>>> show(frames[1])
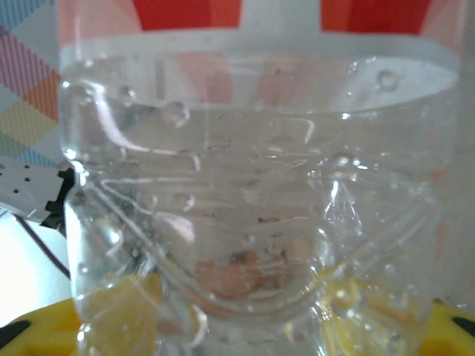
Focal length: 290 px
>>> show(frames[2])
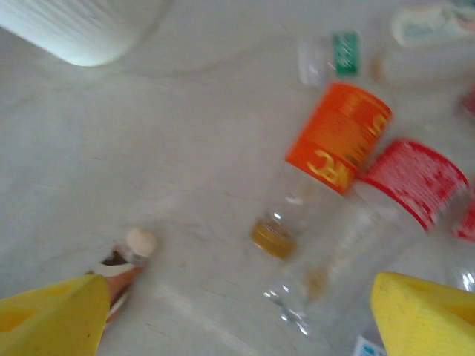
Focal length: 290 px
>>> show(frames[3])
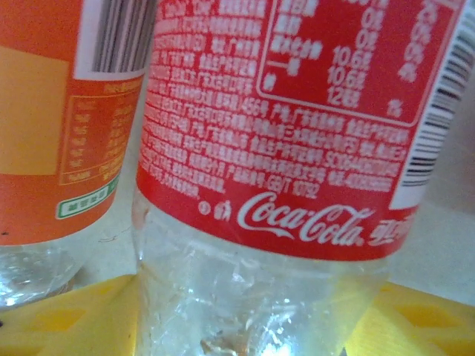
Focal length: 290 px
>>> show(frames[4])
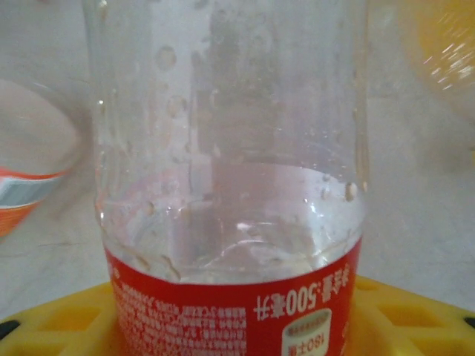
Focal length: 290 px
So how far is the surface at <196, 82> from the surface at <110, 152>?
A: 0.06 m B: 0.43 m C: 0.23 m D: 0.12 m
A: 0.06 m

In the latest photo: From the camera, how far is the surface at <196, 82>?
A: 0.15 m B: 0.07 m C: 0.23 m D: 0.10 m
A: 0.15 m

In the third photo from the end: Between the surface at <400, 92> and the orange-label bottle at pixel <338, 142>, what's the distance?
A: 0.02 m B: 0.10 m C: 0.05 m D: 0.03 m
B: 0.10 m

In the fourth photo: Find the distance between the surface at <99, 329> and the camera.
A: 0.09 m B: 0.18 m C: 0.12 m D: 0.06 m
D: 0.06 m

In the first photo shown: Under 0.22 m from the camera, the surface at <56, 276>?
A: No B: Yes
A: No

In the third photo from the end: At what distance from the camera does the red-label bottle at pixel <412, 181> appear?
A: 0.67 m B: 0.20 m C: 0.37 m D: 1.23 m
B: 0.20 m

